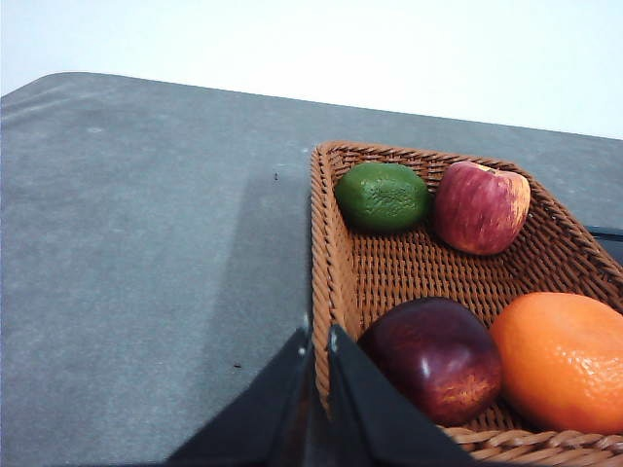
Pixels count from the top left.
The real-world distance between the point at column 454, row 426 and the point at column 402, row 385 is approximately 1 inch.
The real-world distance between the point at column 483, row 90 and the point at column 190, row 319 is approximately 25 inches.
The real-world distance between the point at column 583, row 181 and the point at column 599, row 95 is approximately 10 inches.
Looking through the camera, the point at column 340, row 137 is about 24 inches away.
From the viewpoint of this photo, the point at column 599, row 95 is 29 inches away.
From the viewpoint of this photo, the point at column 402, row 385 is 8 inches away.
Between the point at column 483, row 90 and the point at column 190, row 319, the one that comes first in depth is the point at column 190, row 319.
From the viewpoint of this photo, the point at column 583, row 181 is 23 inches away.
